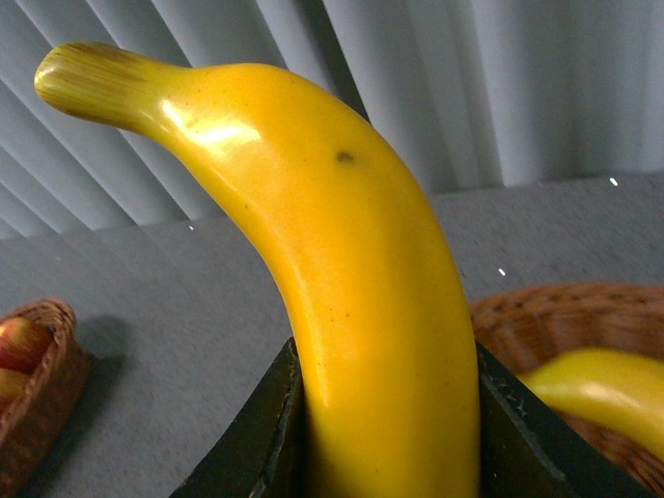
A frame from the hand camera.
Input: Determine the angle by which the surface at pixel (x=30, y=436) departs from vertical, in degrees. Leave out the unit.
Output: 27
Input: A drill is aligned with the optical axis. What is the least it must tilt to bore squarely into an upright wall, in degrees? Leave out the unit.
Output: 36
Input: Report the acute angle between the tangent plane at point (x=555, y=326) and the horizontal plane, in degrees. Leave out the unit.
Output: 68
